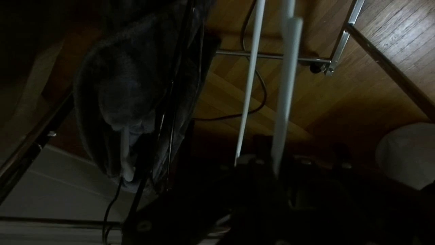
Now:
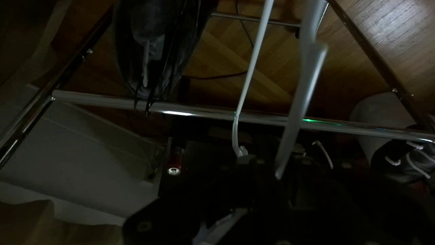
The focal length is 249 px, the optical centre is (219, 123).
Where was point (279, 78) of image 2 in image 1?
[293, 114]
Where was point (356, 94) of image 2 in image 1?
[382, 126]
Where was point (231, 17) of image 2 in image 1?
[236, 55]
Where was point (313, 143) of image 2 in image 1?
hidden
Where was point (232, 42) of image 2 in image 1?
[239, 80]
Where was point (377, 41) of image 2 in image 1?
[404, 69]
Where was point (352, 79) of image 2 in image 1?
[377, 111]
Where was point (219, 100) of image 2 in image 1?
[227, 140]
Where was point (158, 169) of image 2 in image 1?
hidden
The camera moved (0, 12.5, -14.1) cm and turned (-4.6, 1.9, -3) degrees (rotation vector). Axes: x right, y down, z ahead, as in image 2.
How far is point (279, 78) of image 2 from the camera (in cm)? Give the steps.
Match in image 1: (293, 114)
Lens distortion: small
Corrected for the turn = (293, 114) rotated by (4.6, -1.9, 3) degrees = (285, 98)
Disparity in y = 98 - 78 = 20 px
Pixels from centre = 98 - 123 = -25 px
Depth = (focal length * move down - pixels from centre * move ahead) / disparity = (249 * 12.5 - (-25) * (-14.1)) / 20 = (3112.5 - 352.5) / 20 = 2760 / 20 = 138.0 cm
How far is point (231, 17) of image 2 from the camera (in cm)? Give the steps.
Match in image 1: (236, 55)
Lens distortion: small
Corrected for the turn = (236, 55) rotated by (4.6, -1.9, 3) degrees = (232, 34)
Disparity in y = 34 - 17 = 17 px
Pixels from centre = 34 - 123 = -89 px
Depth = (focal length * move down - pixels from centre * move ahead) / disparity = (249 * 12.5 - (-89) * (-14.1)) / 17 = (3112.5 - 1254.9) / 17 = 1857.6 / 17 = 109.3 cm
